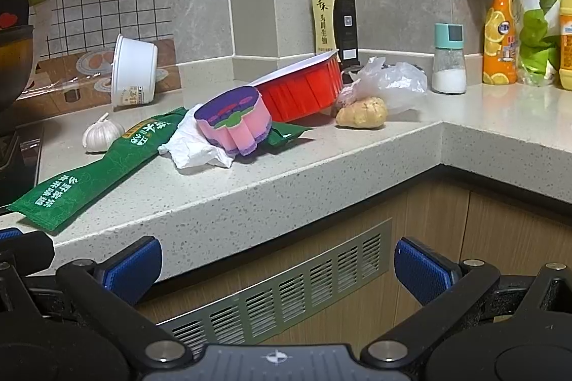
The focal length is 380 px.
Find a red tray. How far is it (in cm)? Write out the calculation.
Position in the image: (306, 91)
Edges: (291, 64), (310, 115)
Size in the image = sqrt((310 - 291)**2 + (115 - 64)**2) = 54 px
Real size ~ 6.1 cm
Depth = focal length * real size / size in the image = 380 * 6.1 / 54 = 42.9 cm
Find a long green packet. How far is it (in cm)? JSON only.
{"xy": [90, 175], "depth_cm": 28.8}
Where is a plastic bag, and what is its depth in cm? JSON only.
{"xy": [389, 83], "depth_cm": 40.7}
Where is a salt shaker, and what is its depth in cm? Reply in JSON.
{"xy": [449, 58], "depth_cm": 56.2}
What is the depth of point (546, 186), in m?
0.311
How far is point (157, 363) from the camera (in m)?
0.052
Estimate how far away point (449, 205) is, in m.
0.440
